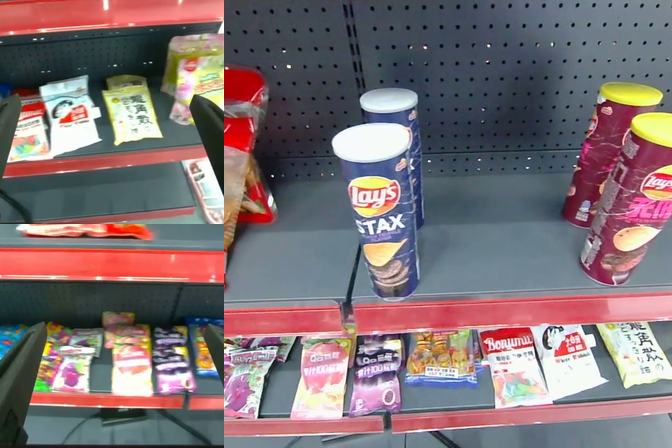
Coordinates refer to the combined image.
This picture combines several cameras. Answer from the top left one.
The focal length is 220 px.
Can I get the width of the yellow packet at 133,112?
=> 13.4 cm
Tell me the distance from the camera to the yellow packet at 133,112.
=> 65.1 cm
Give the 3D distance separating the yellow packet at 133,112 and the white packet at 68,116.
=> 18.8 cm
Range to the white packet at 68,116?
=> 62.9 cm
